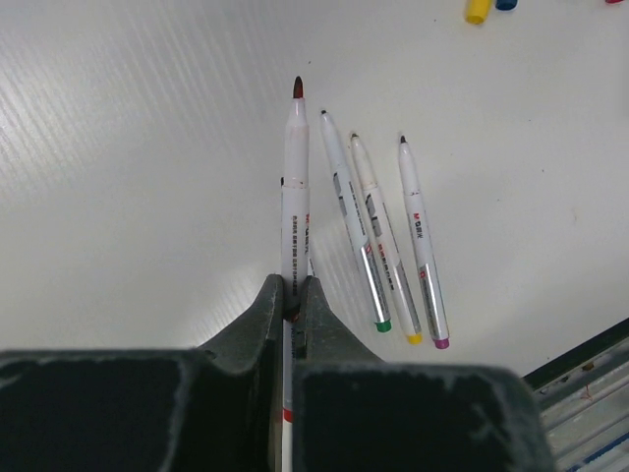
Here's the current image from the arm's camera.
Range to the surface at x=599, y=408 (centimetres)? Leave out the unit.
29.0

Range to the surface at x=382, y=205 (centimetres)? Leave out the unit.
21.5

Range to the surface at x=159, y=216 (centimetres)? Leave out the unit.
19.1

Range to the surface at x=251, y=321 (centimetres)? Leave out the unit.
9.7

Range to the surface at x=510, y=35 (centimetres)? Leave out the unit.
22.4

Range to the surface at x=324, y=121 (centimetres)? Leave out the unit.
20.3

